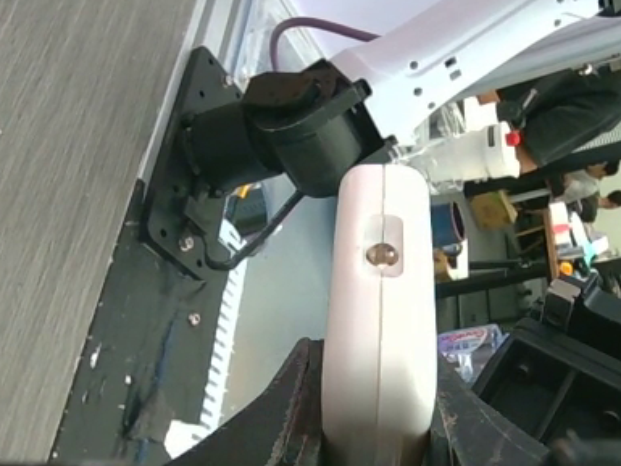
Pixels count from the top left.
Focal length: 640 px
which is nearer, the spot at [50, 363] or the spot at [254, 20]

It's the spot at [50, 363].

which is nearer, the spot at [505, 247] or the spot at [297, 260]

It's the spot at [297, 260].

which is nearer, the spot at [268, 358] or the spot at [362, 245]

It's the spot at [362, 245].

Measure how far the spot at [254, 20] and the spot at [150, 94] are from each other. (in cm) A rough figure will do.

About 22 cm.

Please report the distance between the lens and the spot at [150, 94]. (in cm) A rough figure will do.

It's roughly 49 cm from the lens.

